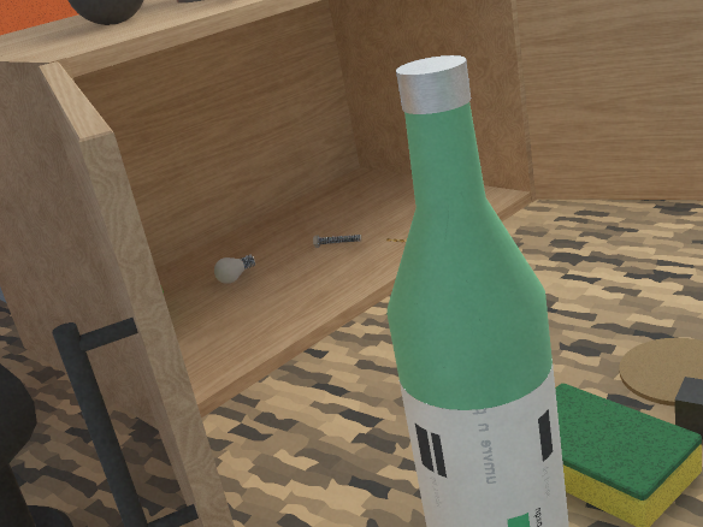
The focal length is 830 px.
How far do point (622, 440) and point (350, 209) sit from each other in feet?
1.810

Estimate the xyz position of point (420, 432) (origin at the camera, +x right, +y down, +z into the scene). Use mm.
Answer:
(34, 82, 404)

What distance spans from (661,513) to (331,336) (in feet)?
1.144

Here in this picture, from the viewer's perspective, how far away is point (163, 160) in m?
0.939

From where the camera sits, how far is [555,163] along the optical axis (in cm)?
94.0

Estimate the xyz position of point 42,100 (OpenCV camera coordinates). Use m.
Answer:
(-0.216, -0.114, 0.573)

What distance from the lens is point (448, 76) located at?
1.109ft

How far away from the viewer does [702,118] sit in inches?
33.34

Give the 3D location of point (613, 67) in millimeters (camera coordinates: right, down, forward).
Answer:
(275, -205, 863)

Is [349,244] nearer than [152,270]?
No

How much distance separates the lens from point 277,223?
3.353 ft

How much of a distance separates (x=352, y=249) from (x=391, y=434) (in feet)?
1.059

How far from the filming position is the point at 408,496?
55.7 cm

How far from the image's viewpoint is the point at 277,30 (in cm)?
101.7

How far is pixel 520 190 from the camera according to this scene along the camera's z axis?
973 mm

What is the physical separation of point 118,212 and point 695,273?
0.583 m

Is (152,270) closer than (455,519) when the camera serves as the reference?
Yes

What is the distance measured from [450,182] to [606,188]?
62.2 centimetres

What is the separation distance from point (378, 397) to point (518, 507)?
27.0cm

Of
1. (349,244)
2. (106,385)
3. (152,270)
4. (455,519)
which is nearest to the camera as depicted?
(152,270)

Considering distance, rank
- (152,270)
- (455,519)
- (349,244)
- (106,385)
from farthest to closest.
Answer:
1. (349,244)
2. (106,385)
3. (455,519)
4. (152,270)

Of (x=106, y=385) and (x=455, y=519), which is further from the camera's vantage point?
(x=106, y=385)

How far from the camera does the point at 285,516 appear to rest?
561 millimetres
